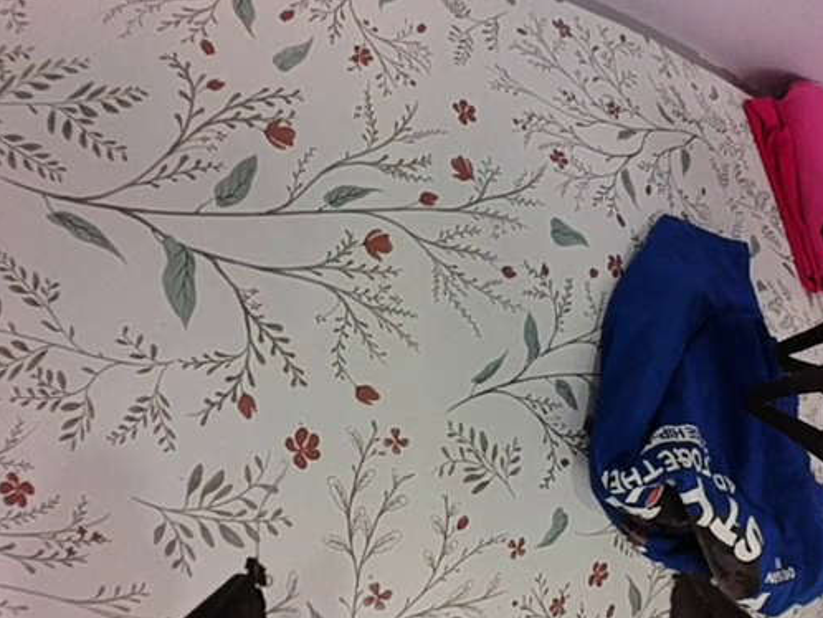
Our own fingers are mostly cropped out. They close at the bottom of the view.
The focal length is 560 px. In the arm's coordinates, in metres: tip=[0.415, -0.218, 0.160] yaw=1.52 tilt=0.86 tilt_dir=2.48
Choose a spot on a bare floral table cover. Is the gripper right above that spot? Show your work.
Bare floral table cover: at (299, 202)
Going straight down, the gripper lands at: (266, 513)
Gap right in the picture ≈ 0.007 m
Gap up in the picture ≈ 0.143 m
Picture right, in the arm's axes = (cos(yaw), sin(yaw)) = (cos(1.52), sin(1.52)) = (0.051, 0.999)
Picture up, in the arm's axes = (-sin(yaw), cos(yaw)) = (-0.999, 0.051)
Move = gap right × picture right + gap up × picture up = 0.007 × (0.051, 0.999) + 0.143 × (-0.999, 0.051) = (-0.142, 0.014) m
Goal = tip + move = (0.415, -0.218) + (-0.142, 0.014) = (0.273, -0.204) m
Length of the move = √((-0.142)² + 0.014²) = 0.143 m
Lined up (within 0.02 m)? 0.143 ≥ 0.02, so no
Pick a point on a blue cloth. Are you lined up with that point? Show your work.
Blue cloth: at (686, 346)
Going straight down, the gripper lands at: (266, 513)
Gap right in the picture ≈ 0.256 m
Gap up in the picture ≈ 0.093 m
Picture right, in the arm's axes = (cos(yaw), sin(yaw)) = (cos(1.52), sin(1.52)) = (0.051, 0.999)
Picture up, in the arm's axes = (-sin(yaw), cos(yaw)) = (-0.999, 0.051)
Move = gap right × picture right + gap up × picture up = 0.256 × (0.051, 0.999) + 0.093 × (-0.999, 0.051) = (-0.080, 0.260) m
Goal = tip + move = (0.415, -0.218) + (-0.080, 0.260) = (0.335, 0.042) m
Length of the move = √((-0.080)² + 0.260²) = 0.272 m
Lined up (within 0.02 m)? 0.272 ≥ 0.02, so no
